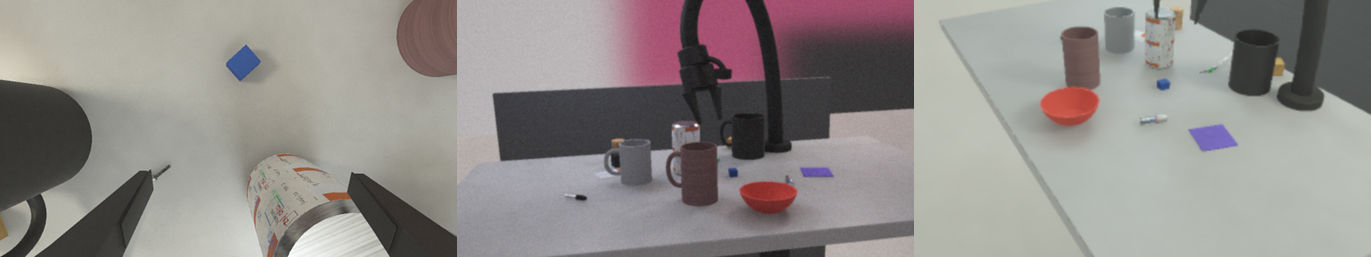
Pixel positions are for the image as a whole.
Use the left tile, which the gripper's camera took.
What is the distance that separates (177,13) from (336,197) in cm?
18.7

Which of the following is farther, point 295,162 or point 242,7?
point 242,7

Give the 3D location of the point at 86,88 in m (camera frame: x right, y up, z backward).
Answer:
(-0.121, 0.034, -0.217)

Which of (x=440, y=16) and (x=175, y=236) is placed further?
(x=175, y=236)

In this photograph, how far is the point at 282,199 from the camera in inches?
5.25

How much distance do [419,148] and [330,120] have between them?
8.5cm

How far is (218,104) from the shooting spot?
0.221 m

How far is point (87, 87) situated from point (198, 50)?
0.328ft

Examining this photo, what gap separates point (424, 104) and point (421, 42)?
5.9cm

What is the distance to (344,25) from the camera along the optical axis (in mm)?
219

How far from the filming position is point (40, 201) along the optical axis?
0.196 m

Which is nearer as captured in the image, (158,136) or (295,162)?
(295,162)

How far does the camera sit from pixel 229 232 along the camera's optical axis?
9.06 inches

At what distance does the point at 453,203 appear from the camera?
0.765ft

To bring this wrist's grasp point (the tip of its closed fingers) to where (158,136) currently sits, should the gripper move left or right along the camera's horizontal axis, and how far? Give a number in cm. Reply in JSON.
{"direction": "left", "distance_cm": 7.0}

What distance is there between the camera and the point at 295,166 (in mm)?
172

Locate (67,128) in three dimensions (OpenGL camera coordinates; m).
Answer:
(-0.118, 0.000, -0.188)

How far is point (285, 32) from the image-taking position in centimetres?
21.8

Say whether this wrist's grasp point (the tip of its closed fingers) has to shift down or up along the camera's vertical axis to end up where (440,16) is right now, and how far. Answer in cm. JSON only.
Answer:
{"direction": "up", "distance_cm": 9.8}

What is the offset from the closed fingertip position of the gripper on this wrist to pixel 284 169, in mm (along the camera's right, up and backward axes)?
(29, -7, -70)

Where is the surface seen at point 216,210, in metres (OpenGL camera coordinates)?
(-0.011, -0.073, -0.228)

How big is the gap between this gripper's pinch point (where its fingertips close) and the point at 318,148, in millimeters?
143

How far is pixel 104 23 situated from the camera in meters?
0.214

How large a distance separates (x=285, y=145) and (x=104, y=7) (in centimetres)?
19.2

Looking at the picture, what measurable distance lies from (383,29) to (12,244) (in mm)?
376
